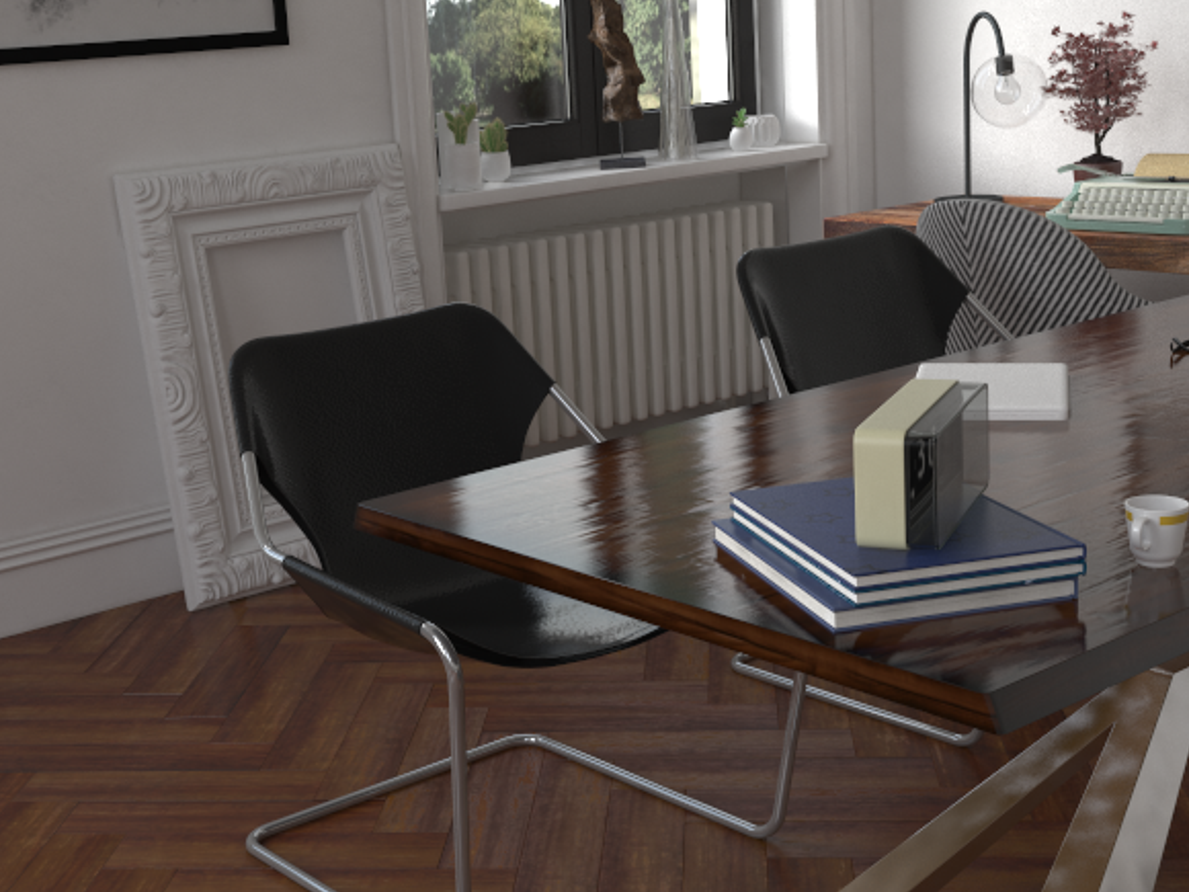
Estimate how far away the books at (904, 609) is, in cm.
197.2
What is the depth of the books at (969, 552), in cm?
195.9
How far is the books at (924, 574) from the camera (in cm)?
196.3
